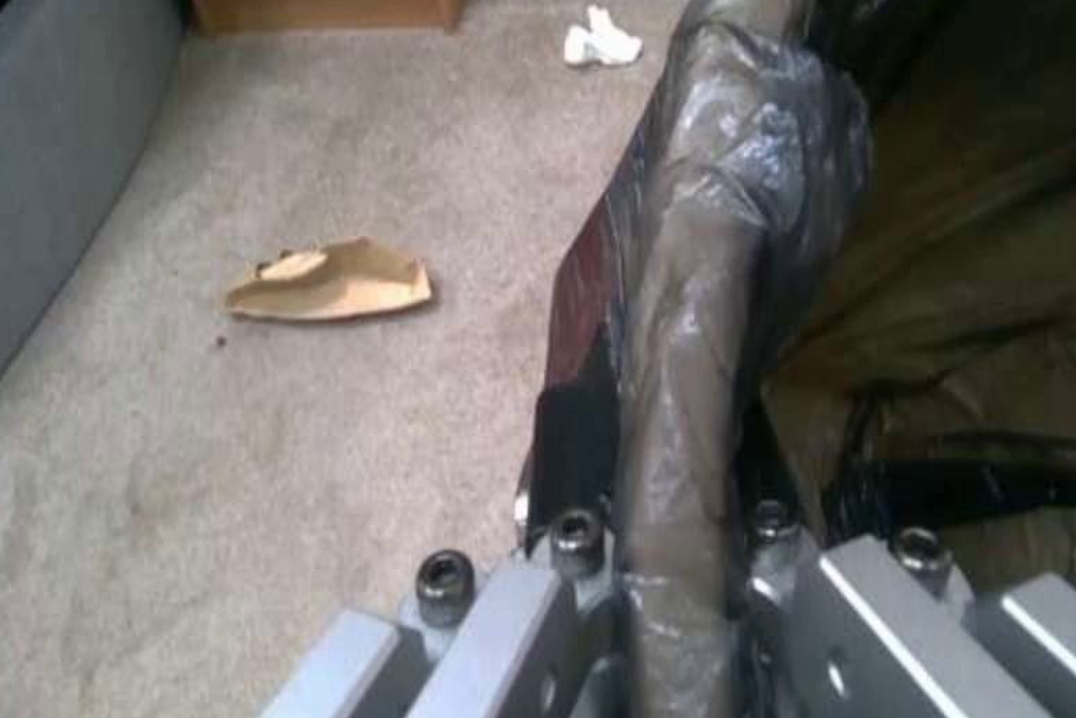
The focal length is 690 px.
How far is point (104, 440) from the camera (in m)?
0.678
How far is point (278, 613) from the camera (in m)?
0.585
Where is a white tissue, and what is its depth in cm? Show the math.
Pixel: (603, 42)
Opposite edges: (565, 36), (637, 36)
Apparent size = 637 - 565 = 72 px
True size ≈ 10.2 cm
Depth = focal length * true size / apparent size = 690 * 10.2 / 72 = 97.7 cm
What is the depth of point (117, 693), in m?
0.552
